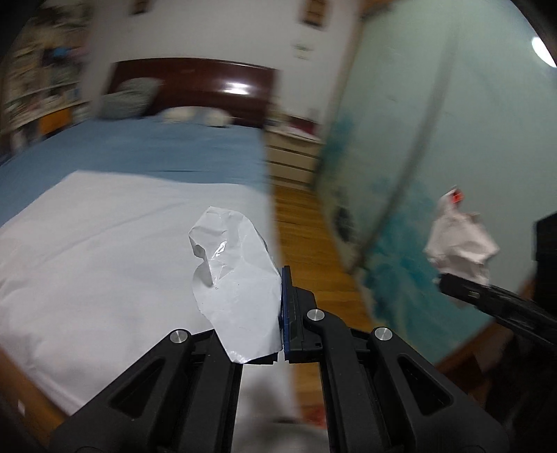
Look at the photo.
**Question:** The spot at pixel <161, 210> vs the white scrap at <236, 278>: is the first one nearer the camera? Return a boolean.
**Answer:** False

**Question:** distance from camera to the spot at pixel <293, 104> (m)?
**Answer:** 1.73 meters, roughly.

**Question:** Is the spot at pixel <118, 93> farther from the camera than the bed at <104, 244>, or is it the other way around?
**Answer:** The spot at pixel <118, 93> is further away.

